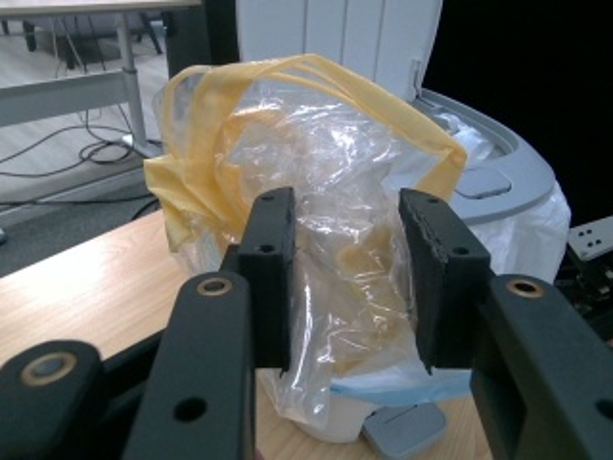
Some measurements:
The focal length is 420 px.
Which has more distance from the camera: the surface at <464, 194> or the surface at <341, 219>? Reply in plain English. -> The surface at <464, 194> is further.
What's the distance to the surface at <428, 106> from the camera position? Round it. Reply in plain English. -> About 0.34m.
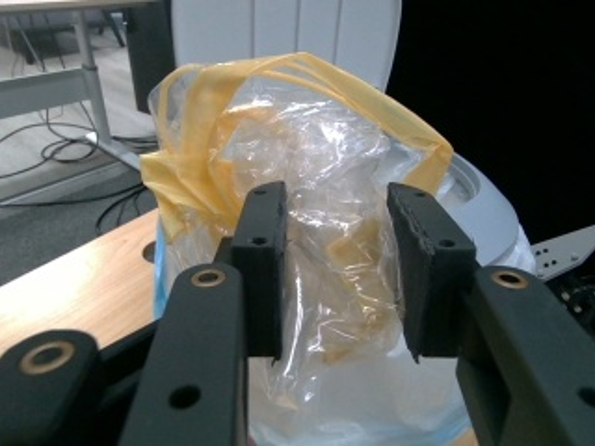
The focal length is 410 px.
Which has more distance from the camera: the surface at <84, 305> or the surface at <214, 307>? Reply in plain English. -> The surface at <84, 305> is further.
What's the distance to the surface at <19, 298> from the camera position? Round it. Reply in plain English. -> About 0.46m.
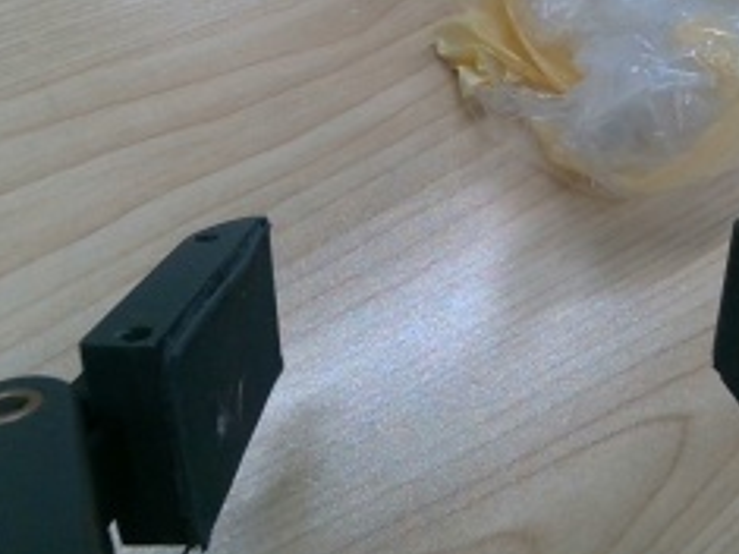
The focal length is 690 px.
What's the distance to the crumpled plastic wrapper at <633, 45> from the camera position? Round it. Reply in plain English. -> About 0.14m.
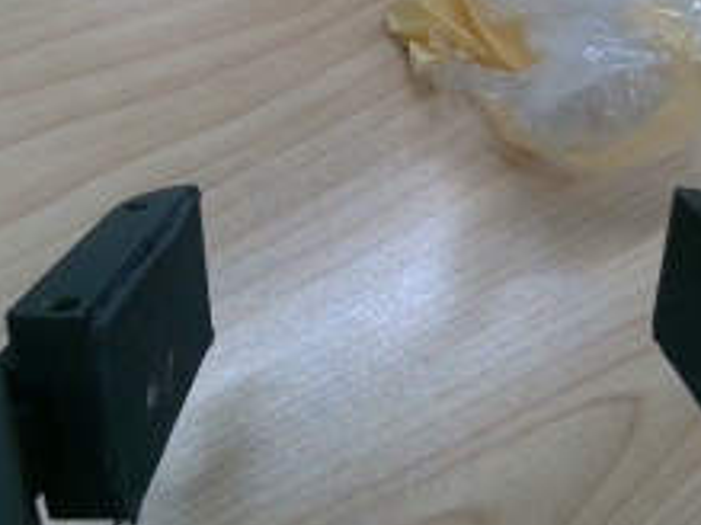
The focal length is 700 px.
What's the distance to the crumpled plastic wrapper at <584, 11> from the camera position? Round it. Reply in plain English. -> About 0.14m.
